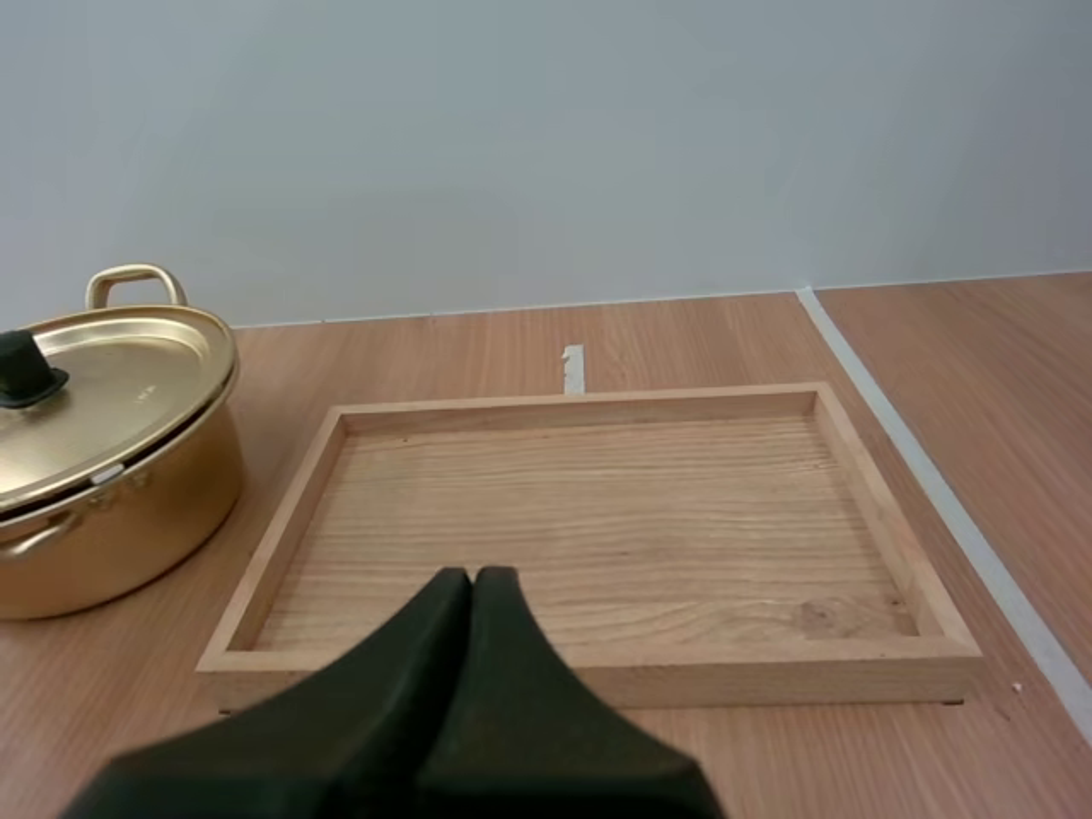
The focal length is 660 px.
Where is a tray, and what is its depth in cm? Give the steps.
Position in the image: (598, 531)
Endpoints: (252, 556), (917, 541)
Size in the image = sqrt((917 - 252)**2 + (556 - 541)**2) = 665 px
True size ~ 25.9 cm
Depth = focal length * true size / size in the image = 660 * 25.9 / 665 = 25.7 cm
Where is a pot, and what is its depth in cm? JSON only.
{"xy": [103, 463], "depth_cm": 24.1}
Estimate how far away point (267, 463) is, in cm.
35.9
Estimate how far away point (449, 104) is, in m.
0.398
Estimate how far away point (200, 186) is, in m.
0.432
